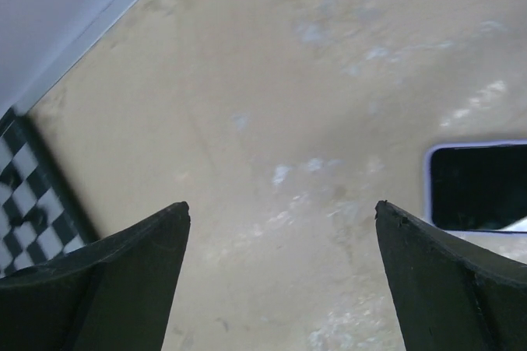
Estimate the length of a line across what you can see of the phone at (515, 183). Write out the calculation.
Actual size ≈ 7.2 cm
Endpoints: (515, 140), (515, 232)
Size in the image = 232 - 140 = 92 px
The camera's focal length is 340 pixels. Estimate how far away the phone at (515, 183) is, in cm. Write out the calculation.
Distance = focal length × actual size / size in the image = 340 × 7.2 / 92 = 26.6 cm
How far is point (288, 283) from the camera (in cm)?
35.0
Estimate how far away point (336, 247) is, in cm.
32.7
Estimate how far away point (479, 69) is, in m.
0.27
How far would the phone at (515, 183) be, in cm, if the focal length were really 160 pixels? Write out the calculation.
Distance = focal length × actual size / size in the image = 160 × 7.2 / 92 = 12.5 cm
